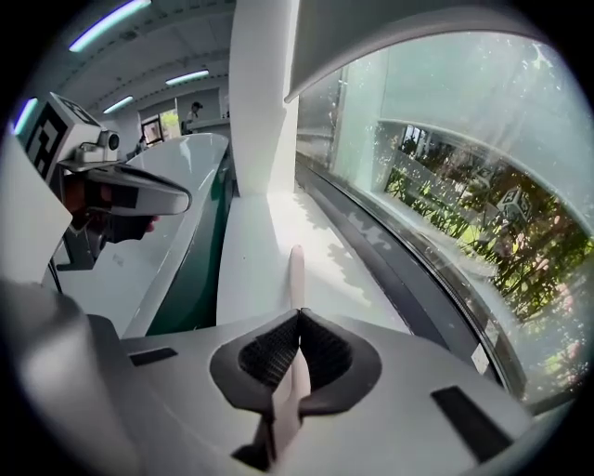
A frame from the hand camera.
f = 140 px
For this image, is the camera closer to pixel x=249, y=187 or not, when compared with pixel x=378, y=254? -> No
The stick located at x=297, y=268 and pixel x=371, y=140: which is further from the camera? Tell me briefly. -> For the stick located at x=297, y=268 versus pixel x=371, y=140, the deeper object is pixel x=371, y=140.
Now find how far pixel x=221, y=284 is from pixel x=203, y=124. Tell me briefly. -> The 3D distance between pixel x=203, y=124 and pixel x=221, y=284 comes to 58.3 inches.
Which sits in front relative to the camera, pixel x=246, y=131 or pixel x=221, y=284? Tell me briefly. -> Between pixel x=246, y=131 and pixel x=221, y=284, the lens is nearest to pixel x=221, y=284.
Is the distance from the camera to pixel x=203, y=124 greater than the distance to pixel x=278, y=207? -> Yes
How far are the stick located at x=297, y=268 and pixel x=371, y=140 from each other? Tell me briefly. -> The distance of the stick located at x=297, y=268 from pixel x=371, y=140 is about 23.7 inches.
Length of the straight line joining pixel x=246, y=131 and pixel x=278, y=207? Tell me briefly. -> The vector from pixel x=246, y=131 to pixel x=278, y=207 has a length of 10.6 inches.
